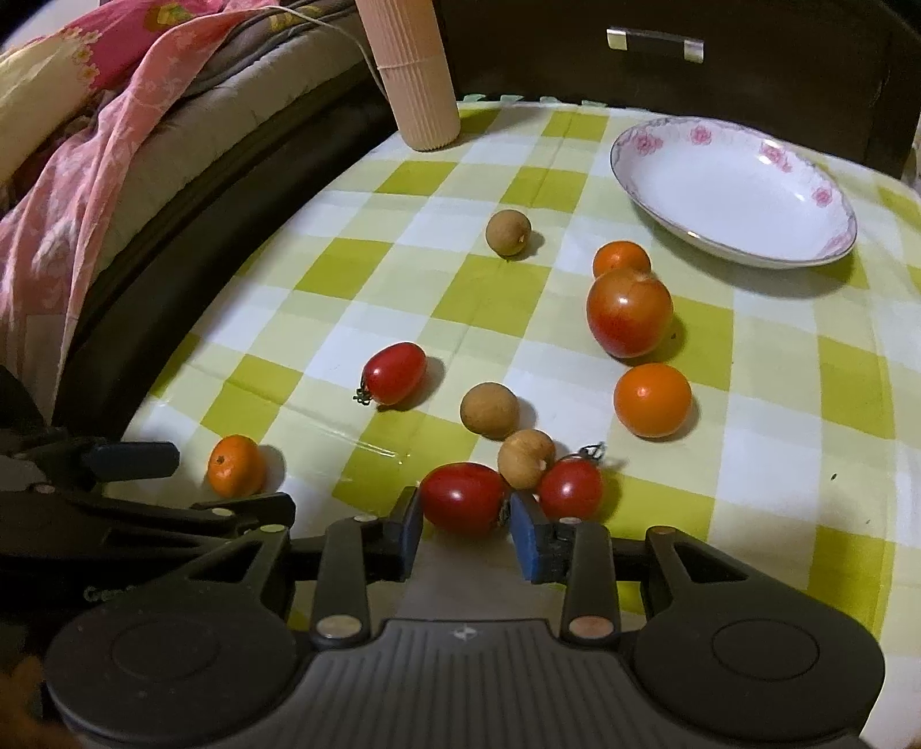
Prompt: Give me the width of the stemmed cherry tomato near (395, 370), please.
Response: 2.5 cm

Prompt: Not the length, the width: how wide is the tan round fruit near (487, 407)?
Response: 2.6 cm

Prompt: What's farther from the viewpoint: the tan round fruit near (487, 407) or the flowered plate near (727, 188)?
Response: the flowered plate

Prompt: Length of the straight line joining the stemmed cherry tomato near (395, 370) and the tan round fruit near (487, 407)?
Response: 4.9 cm

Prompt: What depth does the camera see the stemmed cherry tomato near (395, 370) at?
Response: 20.1 cm

